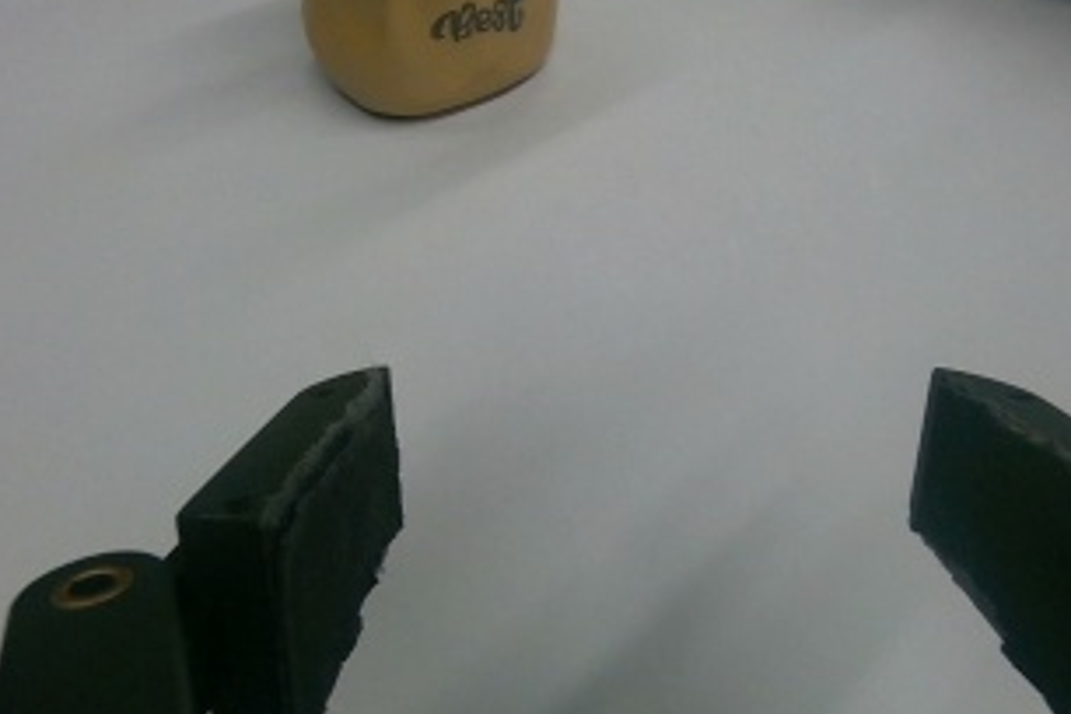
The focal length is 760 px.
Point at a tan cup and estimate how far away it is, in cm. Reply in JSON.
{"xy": [428, 19], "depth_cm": 22.8}
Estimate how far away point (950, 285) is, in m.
0.233
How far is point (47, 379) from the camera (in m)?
0.191
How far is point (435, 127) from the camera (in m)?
0.257
